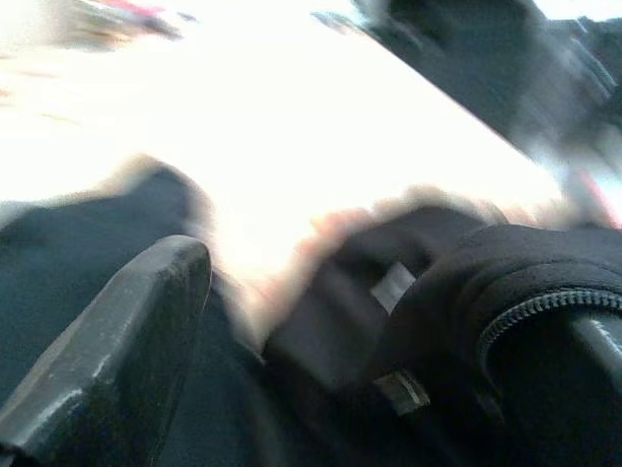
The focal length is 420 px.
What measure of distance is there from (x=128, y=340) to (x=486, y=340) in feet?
0.204

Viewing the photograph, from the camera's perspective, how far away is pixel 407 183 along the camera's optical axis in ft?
1.204

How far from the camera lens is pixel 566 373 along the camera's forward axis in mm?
64

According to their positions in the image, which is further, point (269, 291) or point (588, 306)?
point (269, 291)

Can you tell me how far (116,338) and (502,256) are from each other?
6.9 centimetres

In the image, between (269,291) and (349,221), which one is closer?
(269,291)

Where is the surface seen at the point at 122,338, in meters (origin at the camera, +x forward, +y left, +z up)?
(0.061, 0.028, -0.015)

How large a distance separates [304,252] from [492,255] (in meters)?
0.216

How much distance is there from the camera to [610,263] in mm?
73

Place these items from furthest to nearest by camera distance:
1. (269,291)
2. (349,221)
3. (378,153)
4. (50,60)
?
1. (50,60)
2. (378,153)
3. (349,221)
4. (269,291)

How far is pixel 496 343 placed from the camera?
0.247 ft

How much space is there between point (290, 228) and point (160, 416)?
0.802 ft

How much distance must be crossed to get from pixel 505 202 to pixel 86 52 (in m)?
1.000

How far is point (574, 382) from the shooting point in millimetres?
62

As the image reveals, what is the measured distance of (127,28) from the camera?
3.606 ft

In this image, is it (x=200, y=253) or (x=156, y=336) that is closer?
(x=156, y=336)

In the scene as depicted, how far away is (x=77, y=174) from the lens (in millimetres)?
385

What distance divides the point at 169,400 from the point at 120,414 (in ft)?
0.064

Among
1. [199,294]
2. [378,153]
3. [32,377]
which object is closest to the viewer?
[32,377]

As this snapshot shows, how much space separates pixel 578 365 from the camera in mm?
62

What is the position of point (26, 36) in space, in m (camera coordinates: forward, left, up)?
(0.807, 0.556, 0.387)

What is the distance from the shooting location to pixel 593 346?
0.060m

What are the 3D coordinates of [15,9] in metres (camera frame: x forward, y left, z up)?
(0.791, 0.566, 0.429)
